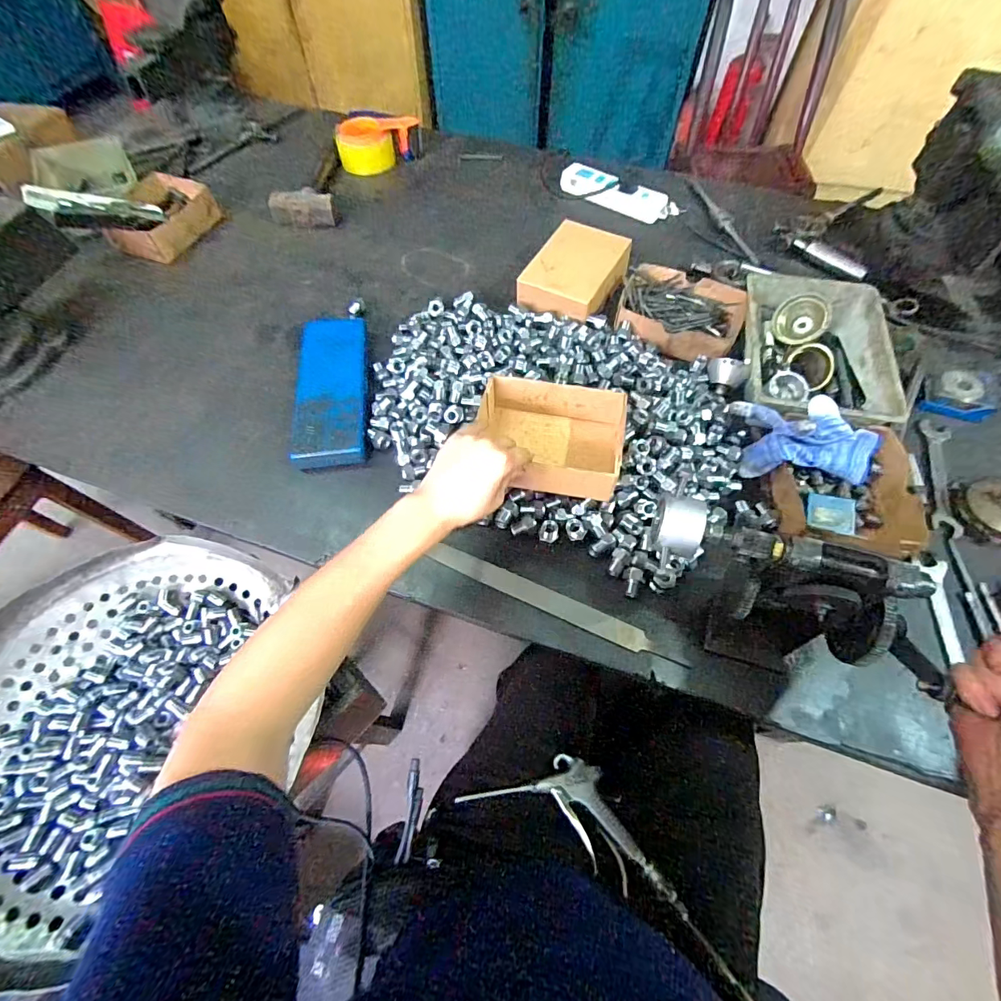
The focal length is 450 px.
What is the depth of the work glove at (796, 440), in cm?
52.3
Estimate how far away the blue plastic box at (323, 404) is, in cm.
59.9
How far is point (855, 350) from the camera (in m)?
0.581
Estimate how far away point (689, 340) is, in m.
0.647
